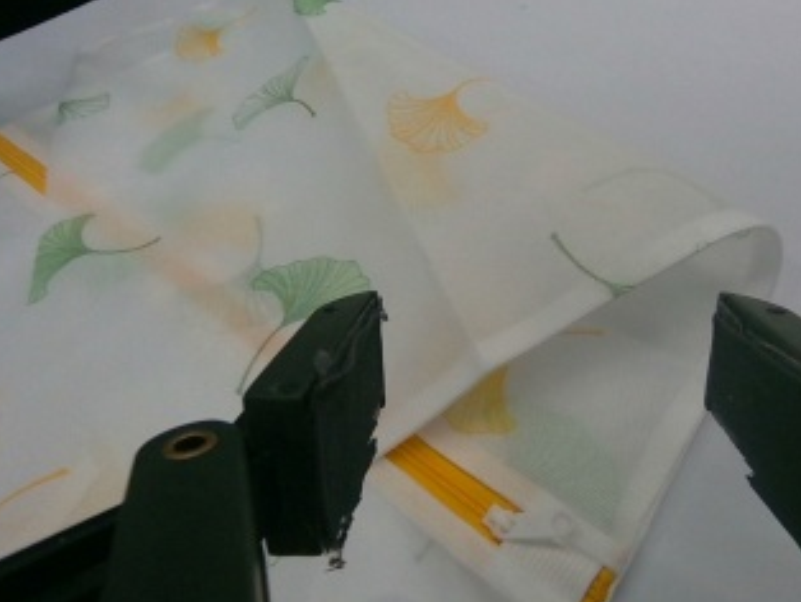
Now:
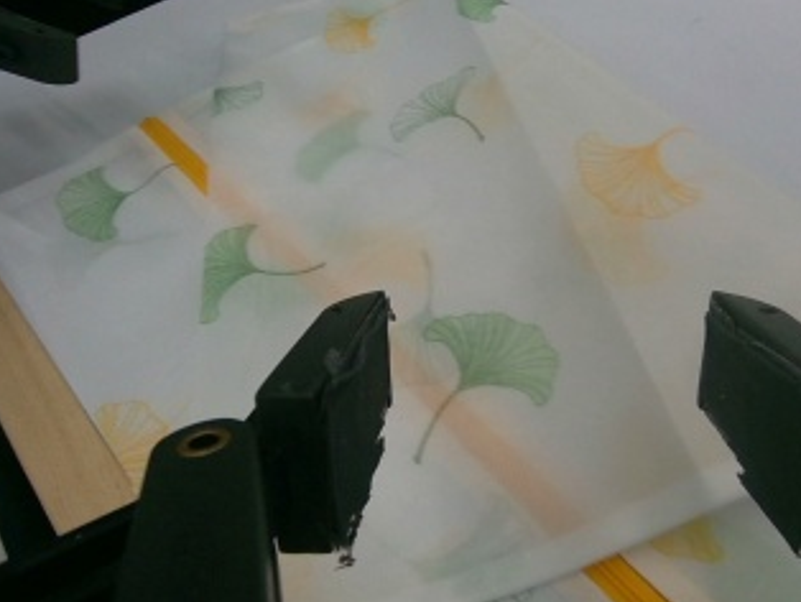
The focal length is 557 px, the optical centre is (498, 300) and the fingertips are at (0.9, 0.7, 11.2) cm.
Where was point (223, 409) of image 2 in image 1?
[45, 378]
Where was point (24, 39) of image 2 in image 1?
out of view
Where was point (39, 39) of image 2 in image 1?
out of view
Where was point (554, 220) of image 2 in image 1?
[370, 170]
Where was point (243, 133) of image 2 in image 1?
[87, 139]
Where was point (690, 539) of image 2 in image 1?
[486, 414]
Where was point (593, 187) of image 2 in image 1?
[399, 134]
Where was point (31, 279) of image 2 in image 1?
out of view
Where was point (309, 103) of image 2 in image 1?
[157, 107]
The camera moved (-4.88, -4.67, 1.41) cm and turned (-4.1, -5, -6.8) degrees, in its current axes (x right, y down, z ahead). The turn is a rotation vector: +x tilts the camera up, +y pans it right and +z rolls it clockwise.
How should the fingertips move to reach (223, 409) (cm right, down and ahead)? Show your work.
In image 1: (45, 378)
Lens distortion: small
With the camera's turn undone = (45, 378) rotated by (4.1, 5, 6.8) degrees = (119, 286)
Disparity in y = 286 - 409 = -123 px
Pixels from centre = 286 - 300 = -14 px
Depth = (focal length · move down - pixels from centre · move ahead) / disparity = (557 · (-4.67) - (-14) · 1.41) / (-123) = (-2601.19 - (-19.74)) / (-123) = -2581.45 / (-123) = 21.0 cm
Right of the camera ≈ -10.5 cm
Down from the camera ≈ 4.2 cm
From the fingertips = (right, down, depth) - fingertips = (-10.5, 4.2, 21.0) - (0.9, 0.7, 11.2) = (-11.4, 3.5, 9.8) cm
Would closing now pinch that exact spot? no
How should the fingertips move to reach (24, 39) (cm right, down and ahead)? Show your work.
In image 1: out of view, so can't triangulate
Depth by eye ≈ 21.6 cm
Right of the camera ≈ -18.6 cm
Down from the camera ≈ -10.2 cm
From the fingertips = (right, down, depth) - fingertips = (-18.6, -10.2, 21.6) - (0.9, 0.7, 11.2) = (-19.5, -10.9, 10.4) cm
Would closing now pinch that exact spot? no
